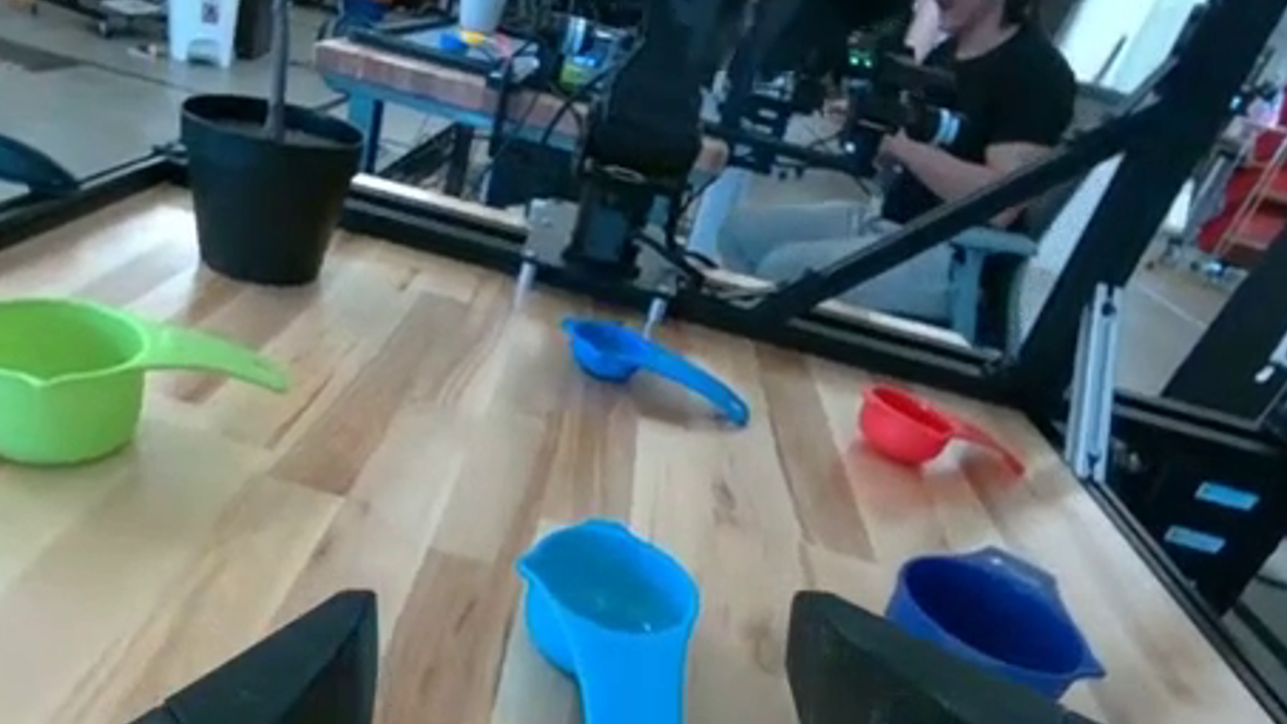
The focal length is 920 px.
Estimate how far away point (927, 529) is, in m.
0.522
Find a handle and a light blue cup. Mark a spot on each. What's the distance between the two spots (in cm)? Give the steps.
Handle: pixel (180, 350), depth ~ 40.4 cm
Light blue cup: pixel (609, 591), depth ~ 37.0 cm
Difference in the image plane ~ 21.1 cm
Depth difference = 40.4 - 37.0 = 3.4 cm
Straight-line distance = sqrt(difference in the image plane**2 + depth difference**2) = sqrt(21.1**2 + 3.4**2) = 21.4 cm
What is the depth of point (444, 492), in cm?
44.4
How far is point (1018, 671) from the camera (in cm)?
33.8
